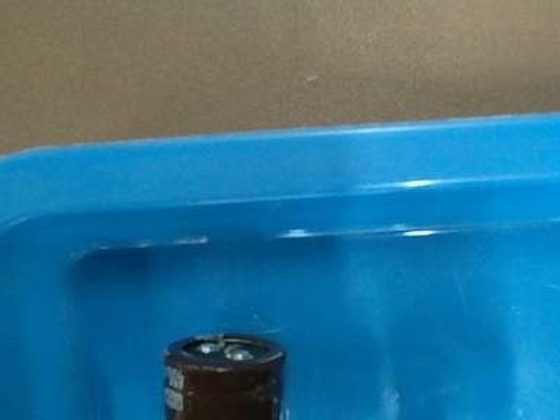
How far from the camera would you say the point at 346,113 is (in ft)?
0.485

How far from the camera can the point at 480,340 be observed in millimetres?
143

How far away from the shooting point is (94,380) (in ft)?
0.497

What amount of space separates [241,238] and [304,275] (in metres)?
0.019

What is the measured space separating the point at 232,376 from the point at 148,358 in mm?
38

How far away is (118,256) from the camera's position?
0.493 ft

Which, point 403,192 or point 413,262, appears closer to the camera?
point 403,192

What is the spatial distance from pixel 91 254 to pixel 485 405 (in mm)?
114

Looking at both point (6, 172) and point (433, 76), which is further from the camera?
point (433, 76)

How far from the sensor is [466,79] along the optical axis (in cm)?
14.6

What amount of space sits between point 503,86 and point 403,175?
1.98 inches

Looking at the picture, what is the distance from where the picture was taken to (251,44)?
15.0 centimetres

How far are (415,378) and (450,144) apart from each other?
0.067 meters

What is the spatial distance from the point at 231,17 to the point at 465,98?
6.5cm

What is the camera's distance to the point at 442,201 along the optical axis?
0.414 feet

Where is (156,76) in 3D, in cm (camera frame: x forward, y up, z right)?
(15.2, 3.5, -3.3)

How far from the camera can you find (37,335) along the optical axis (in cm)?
14.3

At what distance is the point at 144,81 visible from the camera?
15.2cm

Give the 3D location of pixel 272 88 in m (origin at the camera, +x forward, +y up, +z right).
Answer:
(0.149, 0.032, -0.002)

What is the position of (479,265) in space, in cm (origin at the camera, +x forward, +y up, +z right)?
(14.3, -1.5, 5.3)
